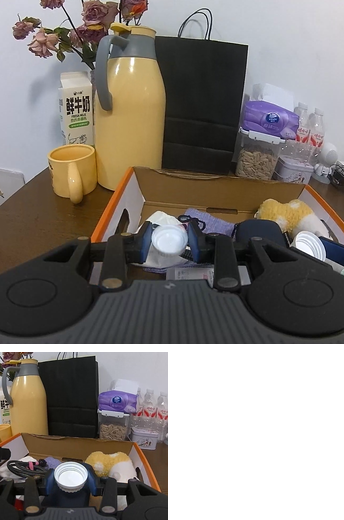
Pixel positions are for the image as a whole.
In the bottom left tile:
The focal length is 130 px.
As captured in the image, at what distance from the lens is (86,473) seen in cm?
12.9

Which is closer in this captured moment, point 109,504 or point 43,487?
point 109,504

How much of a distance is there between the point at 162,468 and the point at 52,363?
0.542 meters

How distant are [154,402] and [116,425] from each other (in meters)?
0.224

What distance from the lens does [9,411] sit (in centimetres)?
38.6

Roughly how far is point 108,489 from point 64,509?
0.035 meters

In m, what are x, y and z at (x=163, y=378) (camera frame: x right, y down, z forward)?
(0.366, -0.260, 0.457)

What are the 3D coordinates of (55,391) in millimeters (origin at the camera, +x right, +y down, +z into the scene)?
(-112, -178, 485)

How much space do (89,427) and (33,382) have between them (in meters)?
0.261

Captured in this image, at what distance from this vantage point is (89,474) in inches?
4.93

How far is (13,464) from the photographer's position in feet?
0.742

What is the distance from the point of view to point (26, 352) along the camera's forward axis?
1.166 ft

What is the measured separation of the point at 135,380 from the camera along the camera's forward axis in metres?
0.493

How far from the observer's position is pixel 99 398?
1.450 ft

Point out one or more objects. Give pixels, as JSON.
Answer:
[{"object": "navy pouch", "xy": [69, 496]}]

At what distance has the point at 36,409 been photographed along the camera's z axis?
393 millimetres

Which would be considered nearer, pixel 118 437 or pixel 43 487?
pixel 43 487

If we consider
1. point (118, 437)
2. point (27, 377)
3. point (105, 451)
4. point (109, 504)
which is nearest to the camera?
point (109, 504)
